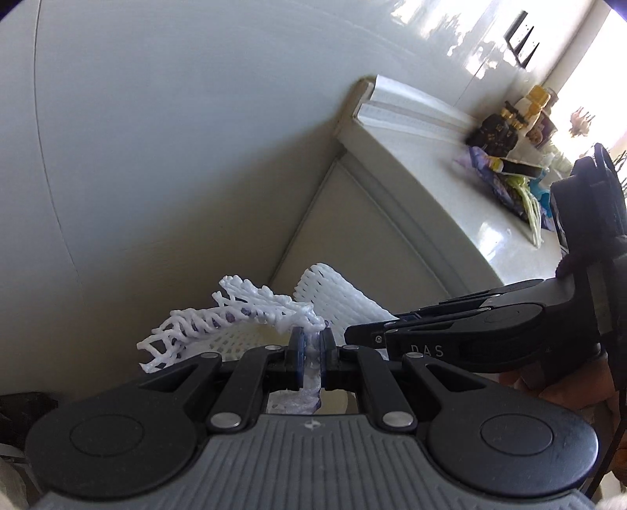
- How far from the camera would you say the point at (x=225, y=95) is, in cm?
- 22.2cm
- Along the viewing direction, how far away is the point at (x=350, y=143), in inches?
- 13.1in
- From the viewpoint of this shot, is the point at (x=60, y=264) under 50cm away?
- Yes
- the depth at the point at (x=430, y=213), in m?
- 0.277m
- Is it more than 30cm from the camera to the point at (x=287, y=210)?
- Yes
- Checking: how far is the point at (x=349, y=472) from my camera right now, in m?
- 0.043m
